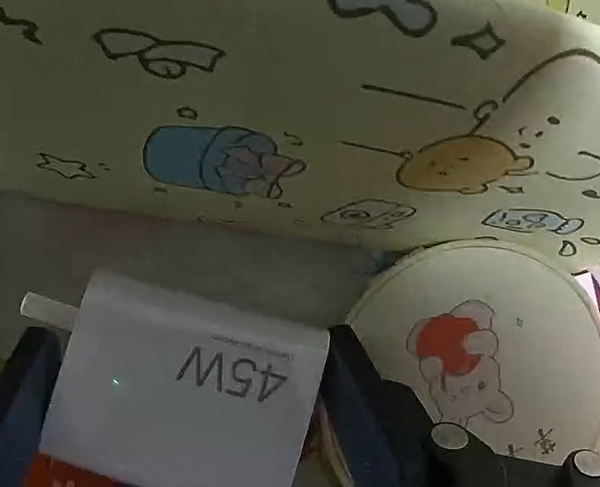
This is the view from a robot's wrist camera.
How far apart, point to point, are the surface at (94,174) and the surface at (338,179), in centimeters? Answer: About 5.2 centimeters, straight-line.
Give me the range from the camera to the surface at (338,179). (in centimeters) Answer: 9.2 centimeters, roughly.
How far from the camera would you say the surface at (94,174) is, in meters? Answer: Looks like 0.102 meters.
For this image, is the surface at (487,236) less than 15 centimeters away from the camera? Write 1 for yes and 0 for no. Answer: 1
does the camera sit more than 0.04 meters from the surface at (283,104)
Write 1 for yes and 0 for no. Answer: 1
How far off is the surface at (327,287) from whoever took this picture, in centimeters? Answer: The depth is 14.3 centimeters.
